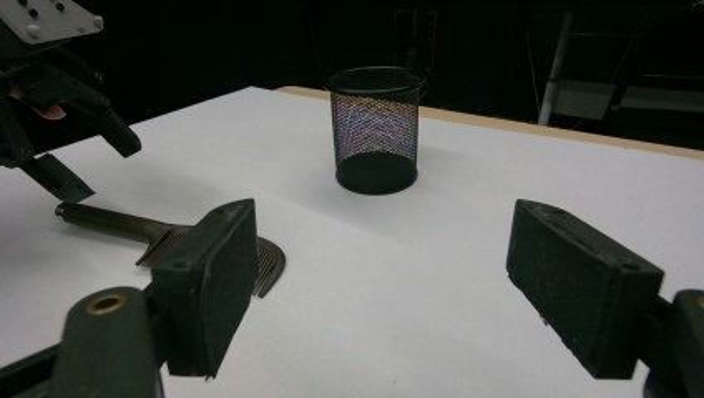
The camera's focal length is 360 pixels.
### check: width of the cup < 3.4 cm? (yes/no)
no

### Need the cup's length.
12.3 cm

